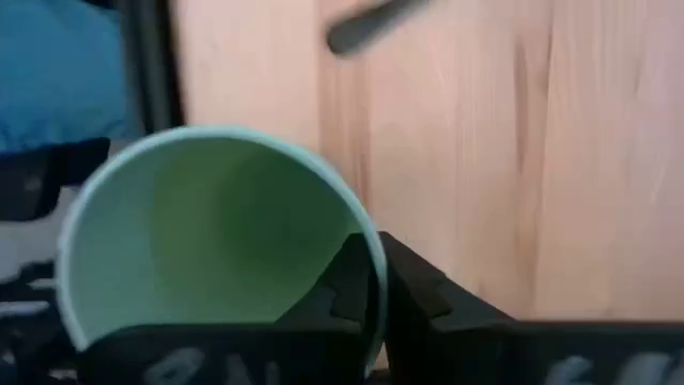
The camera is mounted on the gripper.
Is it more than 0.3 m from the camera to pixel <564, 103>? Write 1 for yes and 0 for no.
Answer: 0
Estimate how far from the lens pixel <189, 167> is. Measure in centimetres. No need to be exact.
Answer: 11 cm
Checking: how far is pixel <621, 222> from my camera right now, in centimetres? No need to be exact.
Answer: 19 cm
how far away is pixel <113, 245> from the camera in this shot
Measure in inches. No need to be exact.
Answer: 4 in
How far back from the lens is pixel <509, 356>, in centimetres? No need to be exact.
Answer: 4 cm
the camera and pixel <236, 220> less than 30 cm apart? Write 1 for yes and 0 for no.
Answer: 1
